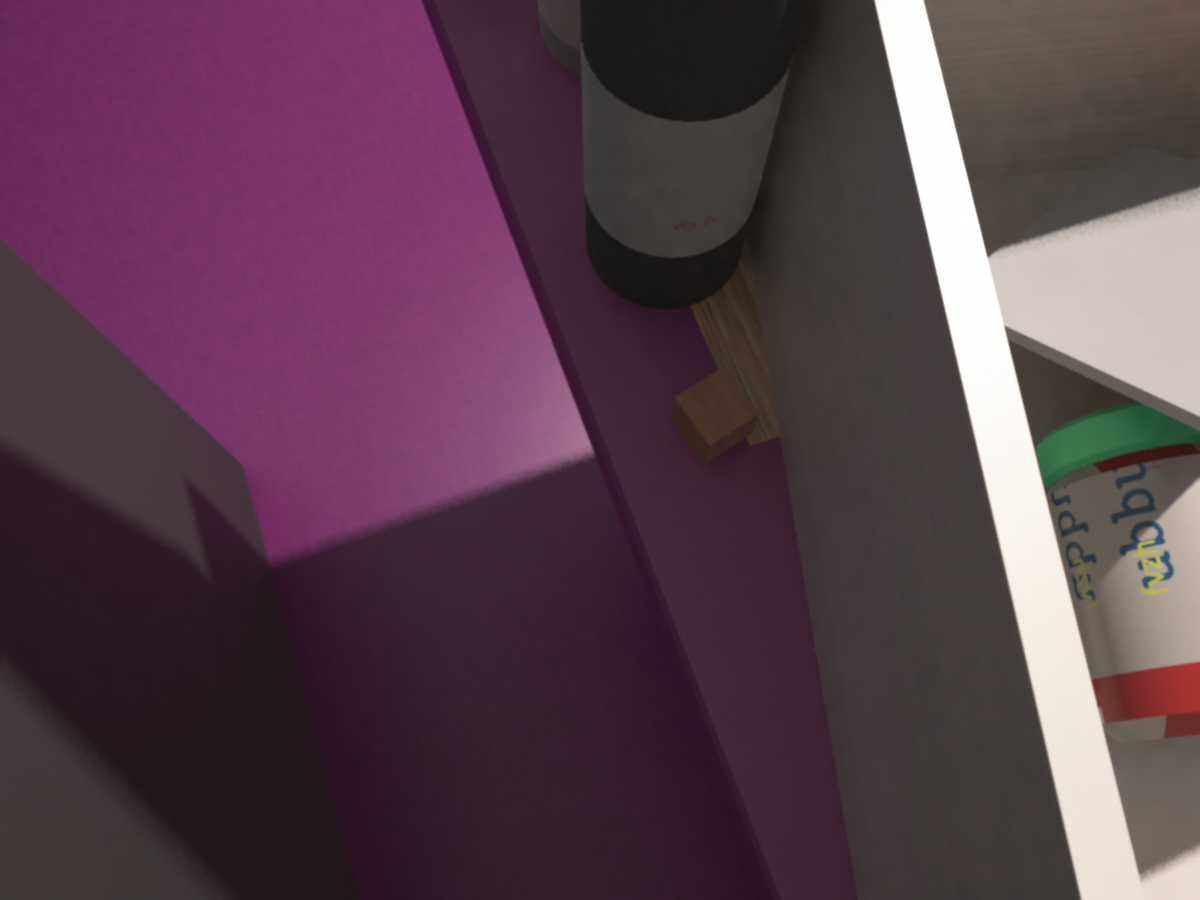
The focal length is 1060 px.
[INFO] distance camera to pixel (181, 16): 1.35 meters
[INFO] range to pixel (998, 159): 0.40 meters
[INFO] camera-to-pixel (1037, 427) distance: 0.38 meters
